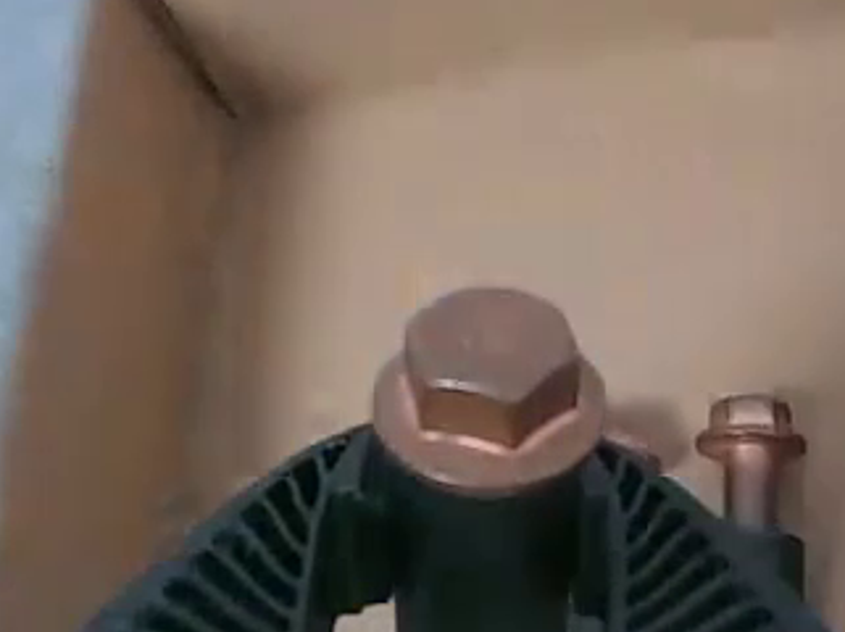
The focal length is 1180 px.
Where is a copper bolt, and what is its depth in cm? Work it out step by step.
Pixel: (751, 438)
Endpoints: (729, 395), (778, 509)
Apparent size = √((778 - 729)² + (509 - 395)²) = 124 px
Real size ≈ 2.4 cm
Distance from the camera = focal length × real size / apparent size = 1180 × 2.4 / 124 = 22.8 cm
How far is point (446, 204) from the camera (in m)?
0.284
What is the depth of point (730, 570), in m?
0.104
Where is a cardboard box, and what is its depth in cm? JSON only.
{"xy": [775, 82], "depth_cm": 28.6}
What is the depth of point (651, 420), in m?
0.249
